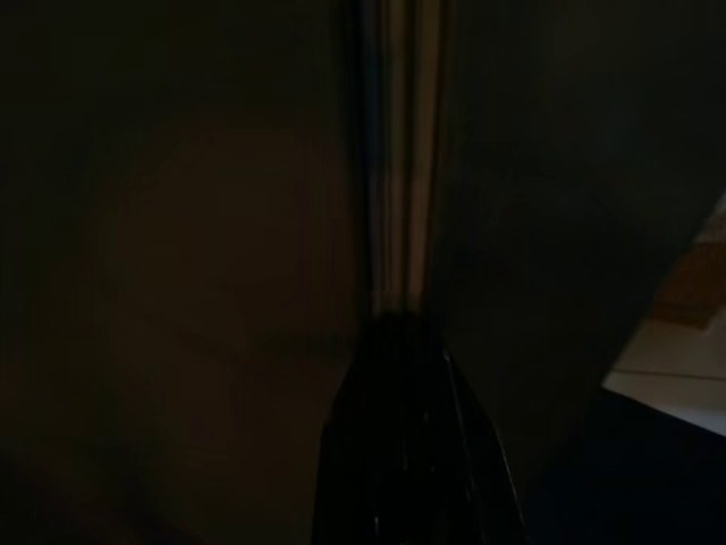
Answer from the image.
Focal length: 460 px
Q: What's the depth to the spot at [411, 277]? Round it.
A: 0.09 meters
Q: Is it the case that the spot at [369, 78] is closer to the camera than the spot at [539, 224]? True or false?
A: true
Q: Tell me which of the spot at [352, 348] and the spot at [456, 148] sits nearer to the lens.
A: the spot at [456, 148]
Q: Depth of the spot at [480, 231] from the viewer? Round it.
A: 0.09 meters
